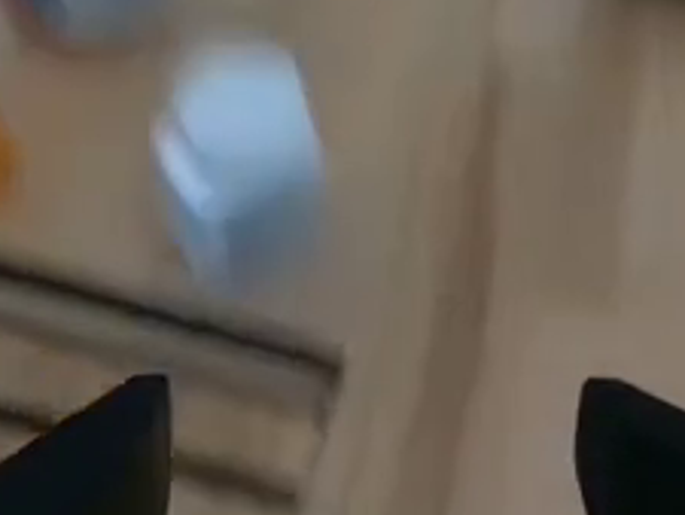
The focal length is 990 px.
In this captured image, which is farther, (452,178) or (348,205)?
(452,178)

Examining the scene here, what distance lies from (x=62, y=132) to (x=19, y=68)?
3.5 centimetres

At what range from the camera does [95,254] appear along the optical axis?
35.8cm

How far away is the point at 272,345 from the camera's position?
0.313m

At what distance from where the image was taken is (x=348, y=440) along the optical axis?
0.491 metres

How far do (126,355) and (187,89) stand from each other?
103 millimetres

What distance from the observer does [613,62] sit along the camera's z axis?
2.028 ft

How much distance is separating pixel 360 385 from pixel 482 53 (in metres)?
0.231

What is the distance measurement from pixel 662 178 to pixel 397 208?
0.524 feet

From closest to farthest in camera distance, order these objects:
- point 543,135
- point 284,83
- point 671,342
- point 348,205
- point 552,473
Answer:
point 284,83 < point 348,205 < point 552,473 < point 671,342 < point 543,135

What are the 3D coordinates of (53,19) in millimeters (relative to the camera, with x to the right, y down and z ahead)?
(-114, -93, 381)

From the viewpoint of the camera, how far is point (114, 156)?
0.377 metres

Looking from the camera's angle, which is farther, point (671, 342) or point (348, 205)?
point (671, 342)

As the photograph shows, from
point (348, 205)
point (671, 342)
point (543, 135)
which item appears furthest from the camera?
point (543, 135)

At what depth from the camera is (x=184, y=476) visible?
18.55 inches

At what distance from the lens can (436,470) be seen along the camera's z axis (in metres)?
0.488

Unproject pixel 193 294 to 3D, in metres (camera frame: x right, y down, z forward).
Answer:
(-0.054, 0.013, 0.354)

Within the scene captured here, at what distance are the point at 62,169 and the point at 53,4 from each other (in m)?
0.063

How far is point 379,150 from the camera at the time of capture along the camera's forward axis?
39.1cm

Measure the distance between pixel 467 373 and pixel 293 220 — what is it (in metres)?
0.208

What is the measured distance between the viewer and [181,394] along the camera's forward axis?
489 millimetres

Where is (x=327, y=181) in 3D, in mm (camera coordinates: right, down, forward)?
(-7, -29, 381)
